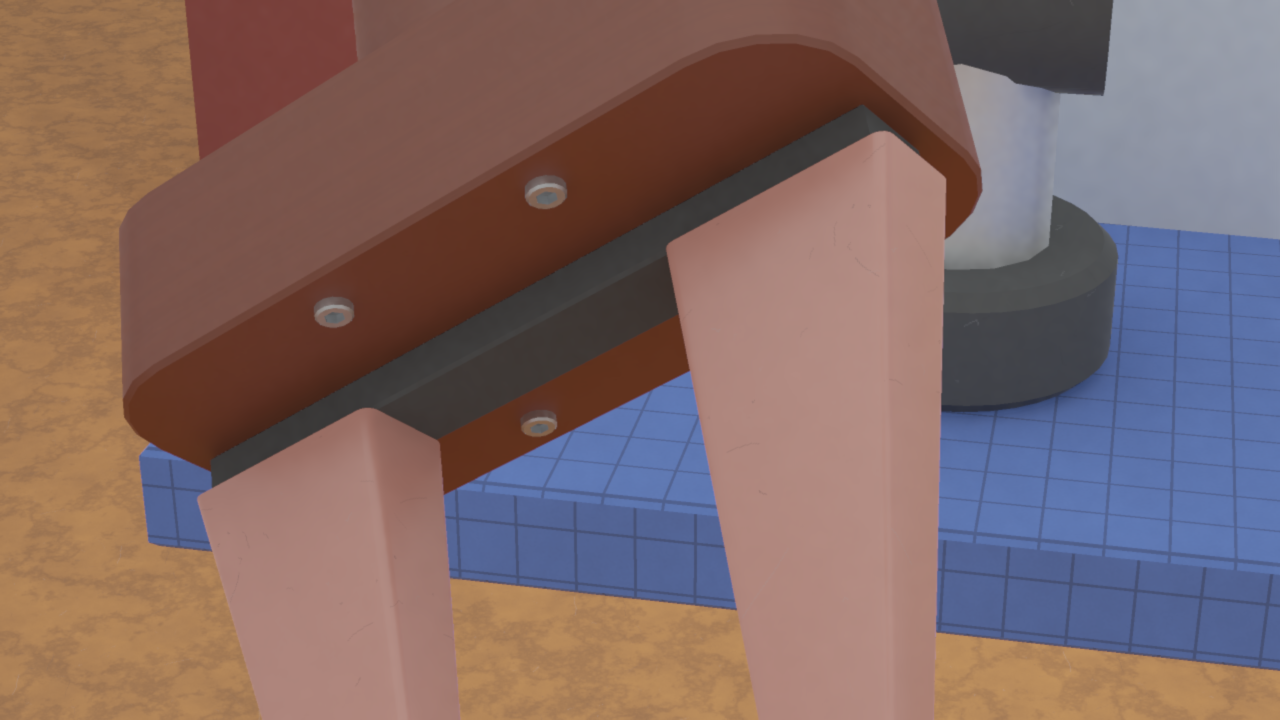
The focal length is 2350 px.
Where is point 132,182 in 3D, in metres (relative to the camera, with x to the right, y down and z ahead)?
(-0.674, -0.236, 3.125)

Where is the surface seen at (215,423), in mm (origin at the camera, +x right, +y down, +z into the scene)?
(-56, 8, 313)

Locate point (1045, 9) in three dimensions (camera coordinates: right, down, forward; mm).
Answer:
(100, -87, 581)

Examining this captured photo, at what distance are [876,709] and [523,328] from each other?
75mm

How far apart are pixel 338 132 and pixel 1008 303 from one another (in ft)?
1.13

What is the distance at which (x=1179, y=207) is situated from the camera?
733mm

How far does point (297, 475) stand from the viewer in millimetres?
306

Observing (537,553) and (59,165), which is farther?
(59,165)

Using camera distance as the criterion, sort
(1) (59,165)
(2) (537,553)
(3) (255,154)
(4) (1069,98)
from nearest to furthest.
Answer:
(3) (255,154), (2) (537,553), (4) (1069,98), (1) (59,165)

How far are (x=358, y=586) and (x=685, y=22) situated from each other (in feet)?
0.27

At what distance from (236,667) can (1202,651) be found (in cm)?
161.3

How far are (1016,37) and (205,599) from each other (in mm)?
1708

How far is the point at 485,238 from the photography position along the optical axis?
0.937ft

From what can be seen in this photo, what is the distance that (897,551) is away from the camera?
25.0 cm

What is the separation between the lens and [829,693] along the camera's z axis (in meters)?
0.25

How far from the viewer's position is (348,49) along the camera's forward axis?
2773mm

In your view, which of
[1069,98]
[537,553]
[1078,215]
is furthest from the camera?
[1069,98]

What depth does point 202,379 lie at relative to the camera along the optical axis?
304 millimetres

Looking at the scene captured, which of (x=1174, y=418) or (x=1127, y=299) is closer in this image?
(x=1174, y=418)

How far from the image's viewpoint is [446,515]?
59.9 cm

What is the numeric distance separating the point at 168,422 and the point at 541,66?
0.246ft

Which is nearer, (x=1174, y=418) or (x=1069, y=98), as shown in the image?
(x=1174, y=418)

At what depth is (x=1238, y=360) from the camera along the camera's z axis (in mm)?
654
